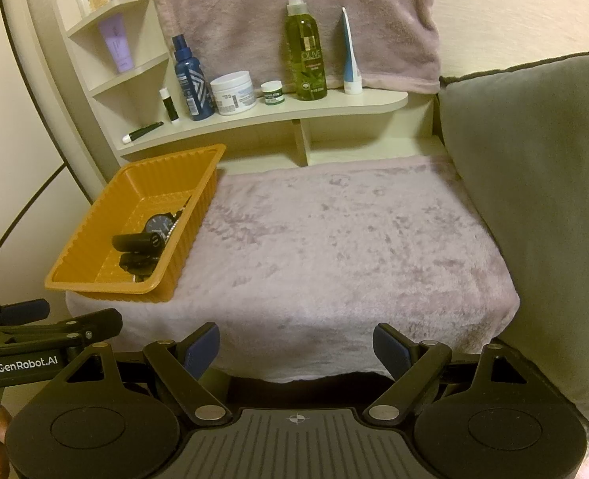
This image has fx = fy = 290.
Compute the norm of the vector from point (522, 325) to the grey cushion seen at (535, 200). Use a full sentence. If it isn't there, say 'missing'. From point (522, 325) to the grey cushion seen at (535, 200) it is 13.7 cm.
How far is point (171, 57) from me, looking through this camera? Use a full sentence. Point (171, 57) is at a depth of 41.4 cm.
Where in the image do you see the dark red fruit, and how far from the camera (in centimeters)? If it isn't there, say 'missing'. missing
